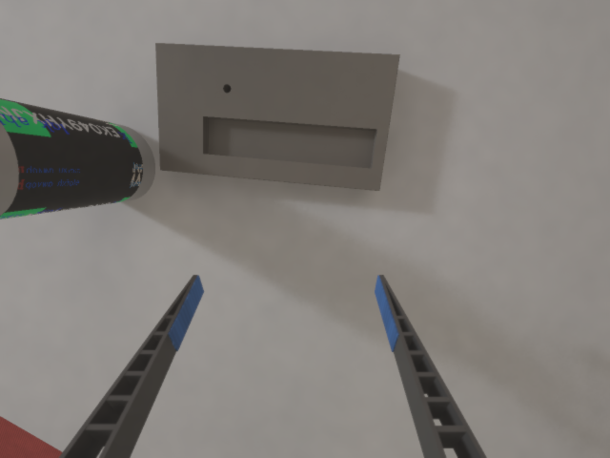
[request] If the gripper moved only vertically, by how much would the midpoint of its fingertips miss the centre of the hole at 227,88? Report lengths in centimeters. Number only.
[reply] 13
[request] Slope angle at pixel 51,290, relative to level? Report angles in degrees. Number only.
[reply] 0
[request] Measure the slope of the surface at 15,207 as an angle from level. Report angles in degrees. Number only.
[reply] 90
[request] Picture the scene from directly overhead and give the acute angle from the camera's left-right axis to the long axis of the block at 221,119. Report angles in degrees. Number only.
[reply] 5
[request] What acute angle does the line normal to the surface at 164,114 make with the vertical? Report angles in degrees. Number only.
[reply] 0
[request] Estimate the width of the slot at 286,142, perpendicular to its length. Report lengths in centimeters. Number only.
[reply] 3
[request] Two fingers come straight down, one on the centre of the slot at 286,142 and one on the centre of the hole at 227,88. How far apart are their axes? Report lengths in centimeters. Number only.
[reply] 5
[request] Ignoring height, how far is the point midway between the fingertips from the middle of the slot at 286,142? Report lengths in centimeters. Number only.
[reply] 8
